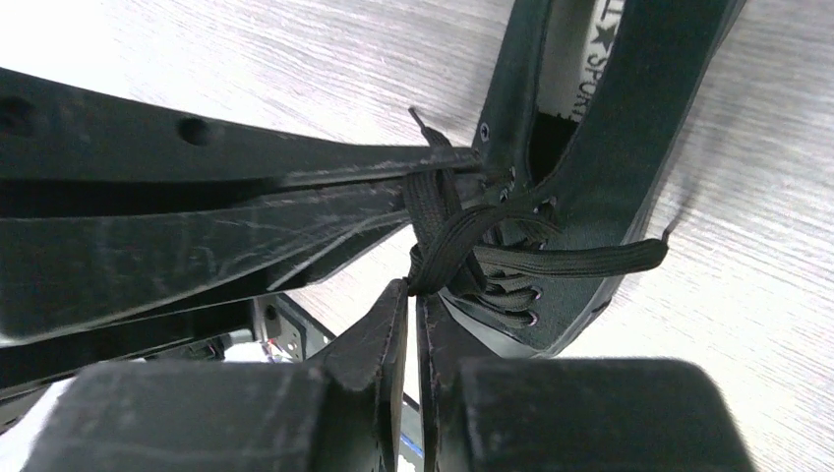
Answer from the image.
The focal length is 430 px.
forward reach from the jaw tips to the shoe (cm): 3.3
